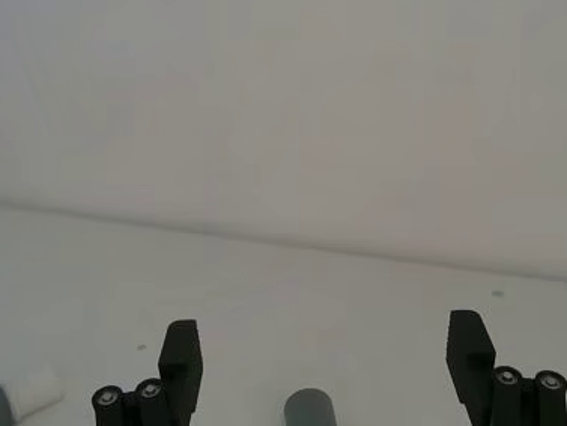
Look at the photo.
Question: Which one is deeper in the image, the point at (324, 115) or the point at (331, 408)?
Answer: point at (324, 115)

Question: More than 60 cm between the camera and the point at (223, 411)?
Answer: nope

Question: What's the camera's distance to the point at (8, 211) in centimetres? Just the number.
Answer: 55

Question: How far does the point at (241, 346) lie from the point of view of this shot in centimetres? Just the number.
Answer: 40

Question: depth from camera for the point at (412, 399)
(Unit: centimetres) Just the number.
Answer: 36

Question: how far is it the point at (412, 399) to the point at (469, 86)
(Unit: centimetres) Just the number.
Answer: 23

